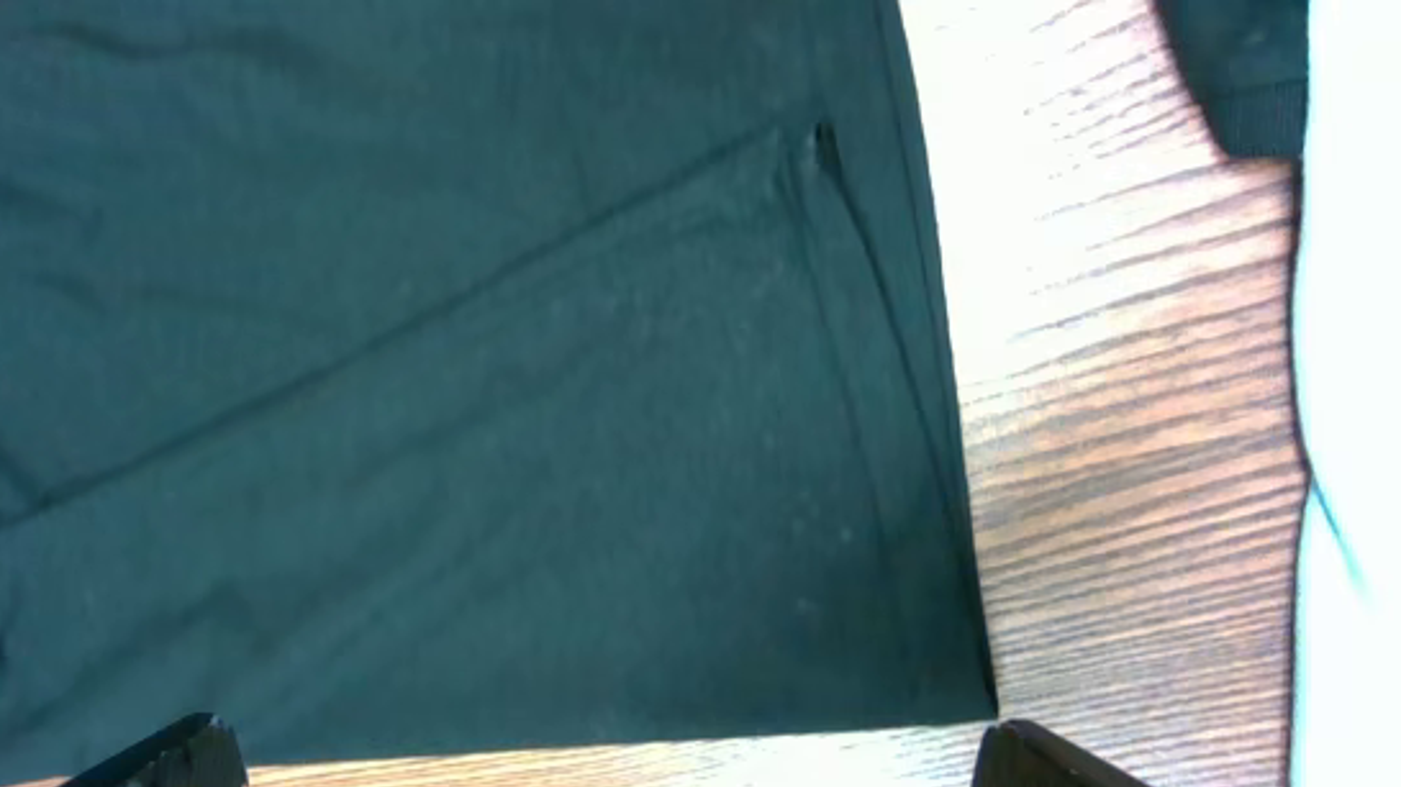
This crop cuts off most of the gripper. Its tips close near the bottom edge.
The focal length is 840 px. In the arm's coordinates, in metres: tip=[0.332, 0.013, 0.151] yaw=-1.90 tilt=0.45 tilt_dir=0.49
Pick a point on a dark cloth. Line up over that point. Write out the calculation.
Dark cloth: pixel (375, 383)
Where the gripper would land: (791, 513)
Offset right in the image ~ -0.144 m
Offset up in the image ~ 0.035 m
Image right, in the arm's axes = (cos(yaw), sin(yaw)) = (cos(-1.90), sin(-1.90)) = (-0.323, -0.946)
Image up, in the arm's axes = (-sin(yaw), cos(yaw)) = (0.946, -0.323)
Move = offset right * image right + offset up * image up = -0.144 * (-0.323, -0.946) + 0.035 * (0.946, -0.323) = (0.080, 0.125) m
New position = tip + move = (0.332, 0.013) + (0.080, 0.125) = (0.412, 0.138) m
Length of the move = sqrt(0.080**2 + 0.125**2) = 0.148 m
Lined up before the move (within 0.02 m)? 0.148 >= 0.02, so no
